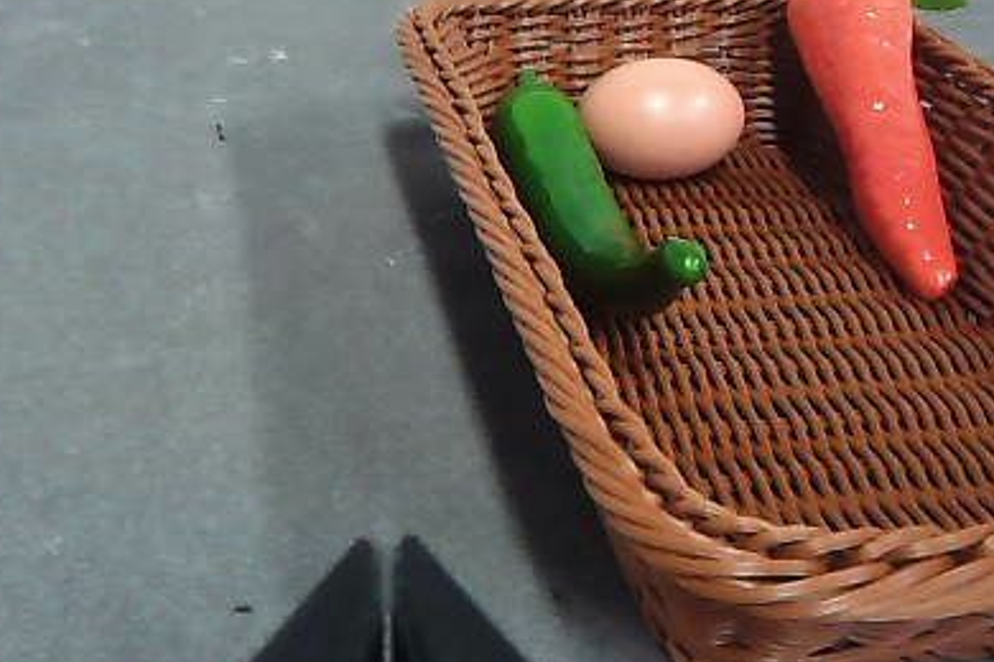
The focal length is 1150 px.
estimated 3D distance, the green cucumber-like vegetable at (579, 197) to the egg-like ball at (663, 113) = 7.1 centimeters
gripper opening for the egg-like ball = 5.9 centimeters
